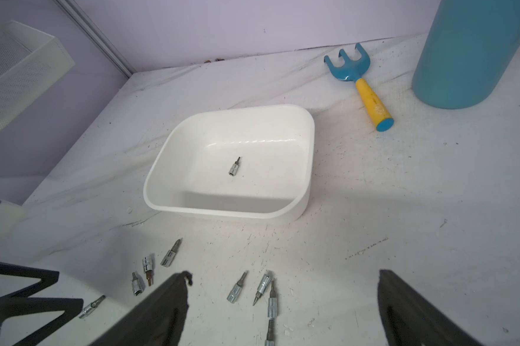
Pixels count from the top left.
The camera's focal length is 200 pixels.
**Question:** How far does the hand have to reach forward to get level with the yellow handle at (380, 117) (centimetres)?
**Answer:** 23cm

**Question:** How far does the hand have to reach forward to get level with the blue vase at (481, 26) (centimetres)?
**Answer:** 19cm

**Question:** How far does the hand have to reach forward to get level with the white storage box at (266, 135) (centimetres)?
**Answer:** 27cm

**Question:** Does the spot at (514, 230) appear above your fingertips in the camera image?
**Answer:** Yes

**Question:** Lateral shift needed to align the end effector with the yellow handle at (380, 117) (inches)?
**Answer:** 6in to the right

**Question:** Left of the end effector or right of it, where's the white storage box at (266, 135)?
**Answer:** Left

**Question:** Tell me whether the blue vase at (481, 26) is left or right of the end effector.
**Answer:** Right

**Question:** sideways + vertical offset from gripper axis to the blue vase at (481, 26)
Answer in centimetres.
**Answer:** 21cm to the right, 12cm up

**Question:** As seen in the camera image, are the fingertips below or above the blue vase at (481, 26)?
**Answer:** Below

